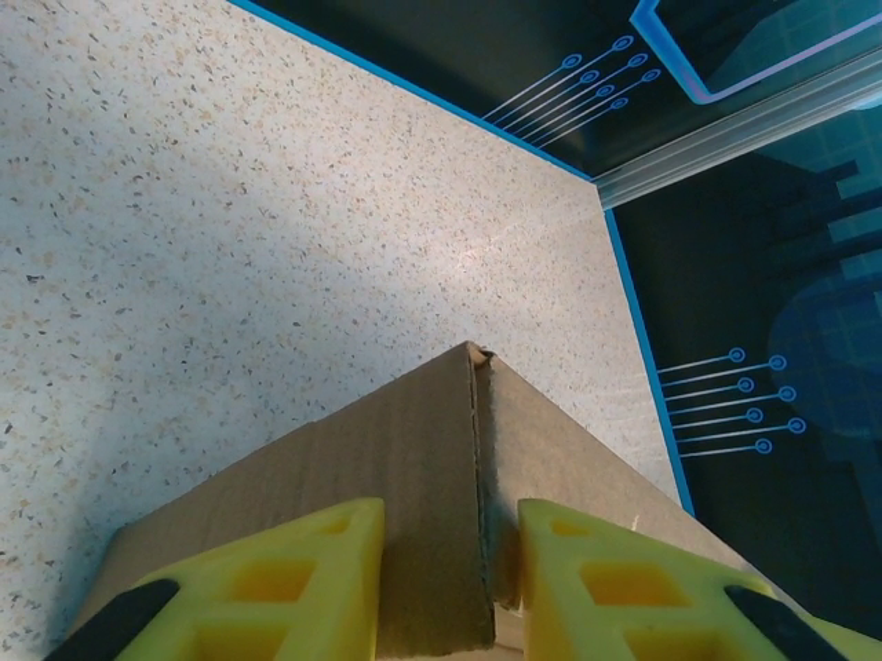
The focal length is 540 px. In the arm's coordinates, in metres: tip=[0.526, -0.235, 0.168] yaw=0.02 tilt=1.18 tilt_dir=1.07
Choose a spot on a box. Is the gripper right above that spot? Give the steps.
Box: pixel (345, 475)
Going straight down, the gripper lands at: (169, 549)
Gap right in the image: about -0.005 m (as if seen from straight overhead; perspective puts the point's pixel right of the landing spot)
Gap up in the image: about 0.011 m
Image right, in the arm's axes = (cos(yaw), sin(yaw)) = (cos(0.02), sin(0.02)) = (1.000, 0.020)
Image up, in the arm's axes = (-sin(yaw), cos(yaw)) = (-0.020, 1.000)
Move = gap right * image right + gap up * image up = -0.005 * (1.000, 0.020) + 0.011 * (-0.020, 1.000) = (-0.005, 0.011) m
New position = tip + move = (0.526, -0.235) + (-0.005, 0.011) = (0.521, -0.224) m
Length of the move = sqrt((-0.005)^2 + 0.011^2) = 0.012 m
Lined up (within 0.02 m)? 0.012 < 0.02, so yes
